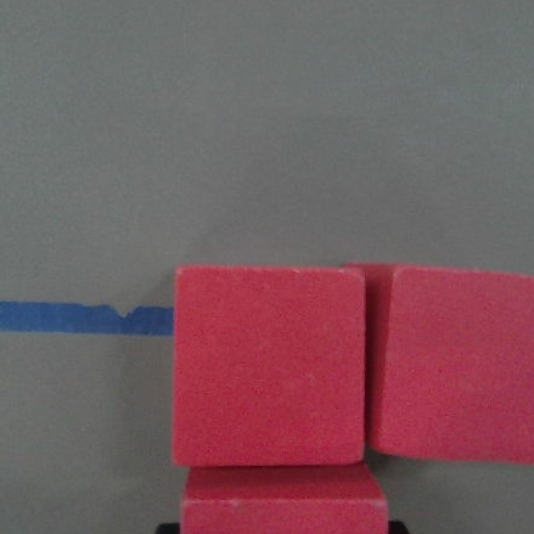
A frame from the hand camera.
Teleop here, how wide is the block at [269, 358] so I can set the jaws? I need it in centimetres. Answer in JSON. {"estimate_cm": 5.0}
